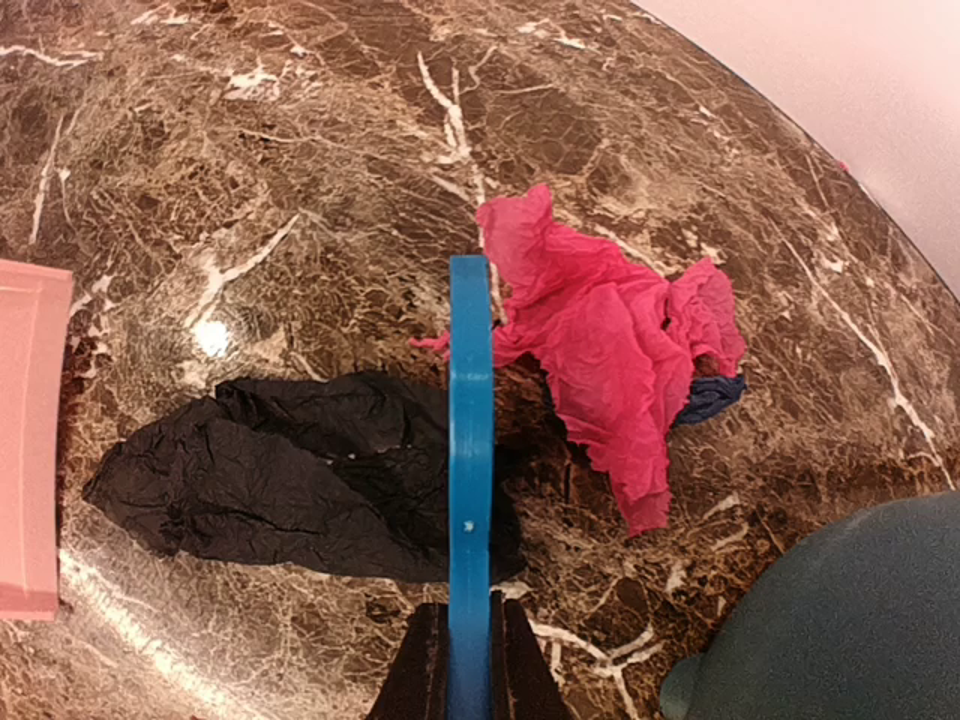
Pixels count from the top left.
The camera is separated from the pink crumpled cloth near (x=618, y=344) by 0.184 meters.
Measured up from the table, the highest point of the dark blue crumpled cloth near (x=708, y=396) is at 0.022 meters.
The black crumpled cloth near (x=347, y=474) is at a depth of 0.186 meters.
